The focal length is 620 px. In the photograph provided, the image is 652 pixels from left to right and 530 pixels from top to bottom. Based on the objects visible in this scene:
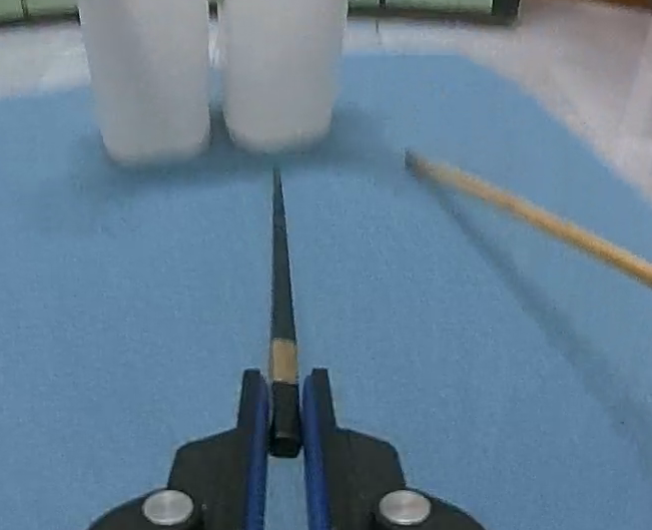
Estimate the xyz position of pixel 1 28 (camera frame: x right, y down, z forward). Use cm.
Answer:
(-110.2, -80.7, 178.6)

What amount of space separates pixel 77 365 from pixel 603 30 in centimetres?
234.2

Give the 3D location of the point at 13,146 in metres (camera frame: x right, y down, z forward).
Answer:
(-0.199, -0.075, 0.353)

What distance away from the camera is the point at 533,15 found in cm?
207.1

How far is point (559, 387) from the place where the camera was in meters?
0.24

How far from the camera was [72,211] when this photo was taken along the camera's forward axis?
30.9 centimetres

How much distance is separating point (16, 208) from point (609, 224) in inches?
13.20

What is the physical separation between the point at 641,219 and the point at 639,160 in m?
1.19

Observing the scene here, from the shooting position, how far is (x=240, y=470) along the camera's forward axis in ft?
0.28

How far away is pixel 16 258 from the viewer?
28.0 cm

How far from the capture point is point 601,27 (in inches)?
82.17

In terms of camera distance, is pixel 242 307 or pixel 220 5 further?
pixel 220 5

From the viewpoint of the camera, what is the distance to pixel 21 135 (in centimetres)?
36.1

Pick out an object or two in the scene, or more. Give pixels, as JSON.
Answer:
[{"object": "black chopstick", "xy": [280, 277]}]

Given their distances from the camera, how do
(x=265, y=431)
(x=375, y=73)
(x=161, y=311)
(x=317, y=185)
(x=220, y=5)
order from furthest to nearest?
1. (x=375, y=73)
2. (x=317, y=185)
3. (x=220, y=5)
4. (x=161, y=311)
5. (x=265, y=431)

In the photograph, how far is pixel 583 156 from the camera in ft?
1.26

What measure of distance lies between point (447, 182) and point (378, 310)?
0.353 ft

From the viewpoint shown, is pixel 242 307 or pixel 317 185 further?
pixel 317 185
